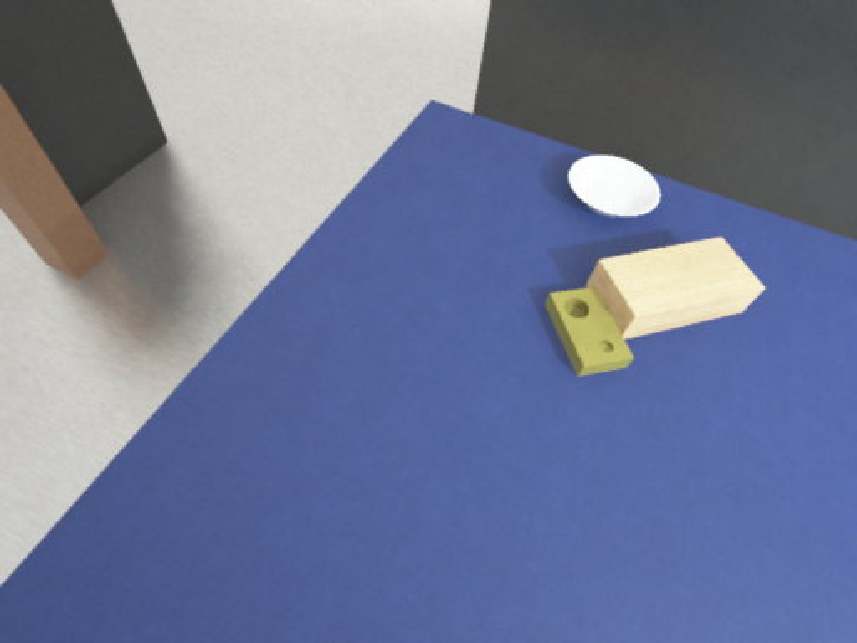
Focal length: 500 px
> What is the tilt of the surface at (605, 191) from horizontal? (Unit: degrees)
about 0°
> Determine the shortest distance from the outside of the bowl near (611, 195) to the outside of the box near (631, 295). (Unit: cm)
about 7cm
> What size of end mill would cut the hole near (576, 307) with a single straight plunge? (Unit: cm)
about 3cm
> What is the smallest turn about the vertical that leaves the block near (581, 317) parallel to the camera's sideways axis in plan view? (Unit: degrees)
about 77°
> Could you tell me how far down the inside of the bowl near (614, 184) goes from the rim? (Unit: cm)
about 2cm
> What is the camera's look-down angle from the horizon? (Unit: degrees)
about 54°
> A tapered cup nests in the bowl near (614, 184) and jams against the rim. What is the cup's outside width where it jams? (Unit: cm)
about 12cm
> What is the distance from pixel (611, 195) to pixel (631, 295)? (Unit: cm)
about 22cm
